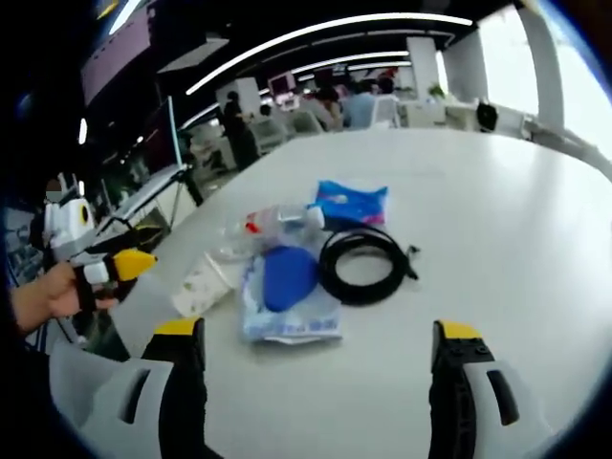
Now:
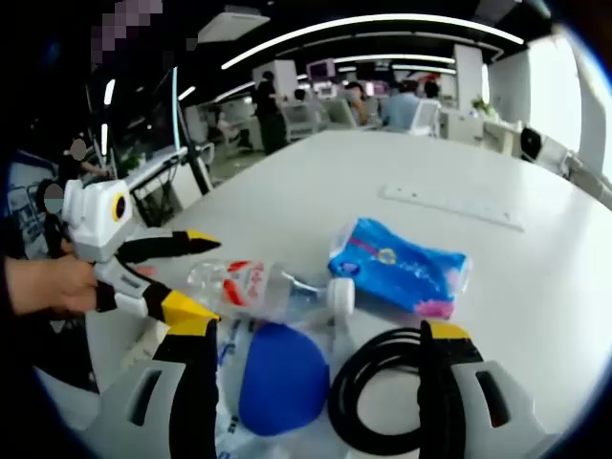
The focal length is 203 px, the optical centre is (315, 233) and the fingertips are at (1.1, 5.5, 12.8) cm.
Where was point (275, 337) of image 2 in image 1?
[280, 254]
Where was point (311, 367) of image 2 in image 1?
[305, 263]
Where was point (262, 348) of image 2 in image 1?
[272, 262]
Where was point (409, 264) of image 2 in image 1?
[356, 200]
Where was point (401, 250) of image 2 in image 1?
[349, 194]
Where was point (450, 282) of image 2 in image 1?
[381, 203]
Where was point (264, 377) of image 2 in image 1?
[277, 276]
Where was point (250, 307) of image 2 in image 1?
[264, 232]
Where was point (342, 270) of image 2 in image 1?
[313, 206]
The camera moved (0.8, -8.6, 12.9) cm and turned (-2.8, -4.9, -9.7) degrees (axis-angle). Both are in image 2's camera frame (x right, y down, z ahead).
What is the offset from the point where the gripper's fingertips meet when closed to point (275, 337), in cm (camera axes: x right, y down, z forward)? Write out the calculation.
Match in image 1: (280, 254)
Lens distortion: too large to triangulate
Estimated depth ≈ 16.5 cm
Right of the camera ≈ -3.7 cm
Down from the camera ≈ 9.5 cm
Offset = (right, down, depth) - fingertips = (-3.7, 9.5, 16.5) - (1.1, 5.5, 12.8) = (-4.8, 4.0, 3.7) cm
Between the fingers? no
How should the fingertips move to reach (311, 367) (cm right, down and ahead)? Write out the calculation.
Match in image 1: (305, 263)
Lens distortion: too large to triangulate
Estimated depth ≈ 13.9 cm
Right of the camera ≈ -0.4 cm
Down from the camera ≈ 11.0 cm
Offset = (right, down, depth) - fingertips = (-0.4, 11.0, 13.9) - (1.1, 5.5, 12.8) = (-1.5, 5.5, 1.1) cm
Between the fingers? no
